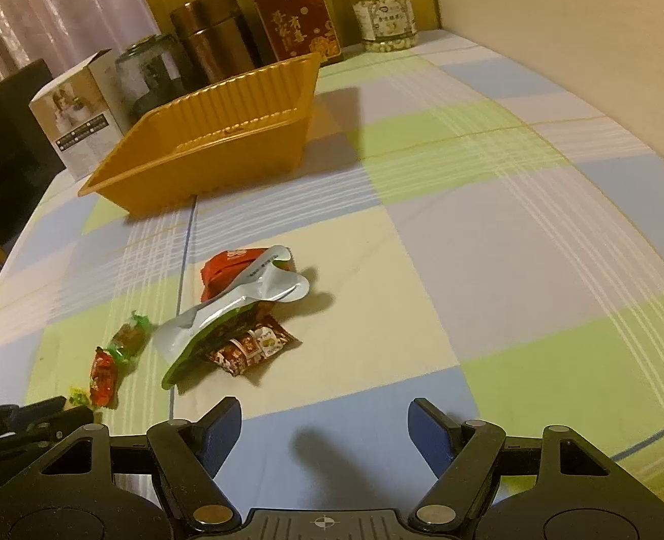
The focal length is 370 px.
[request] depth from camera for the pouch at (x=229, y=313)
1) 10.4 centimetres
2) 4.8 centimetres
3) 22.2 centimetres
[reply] 3
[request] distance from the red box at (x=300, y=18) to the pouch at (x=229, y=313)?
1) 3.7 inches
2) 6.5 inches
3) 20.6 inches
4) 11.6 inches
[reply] 3
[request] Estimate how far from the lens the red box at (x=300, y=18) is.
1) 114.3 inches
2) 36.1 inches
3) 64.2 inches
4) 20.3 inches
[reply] 4
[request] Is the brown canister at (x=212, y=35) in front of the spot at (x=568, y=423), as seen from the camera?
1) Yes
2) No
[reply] 2
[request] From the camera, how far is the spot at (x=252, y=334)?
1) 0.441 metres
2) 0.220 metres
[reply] 2
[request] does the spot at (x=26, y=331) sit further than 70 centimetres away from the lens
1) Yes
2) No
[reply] 2
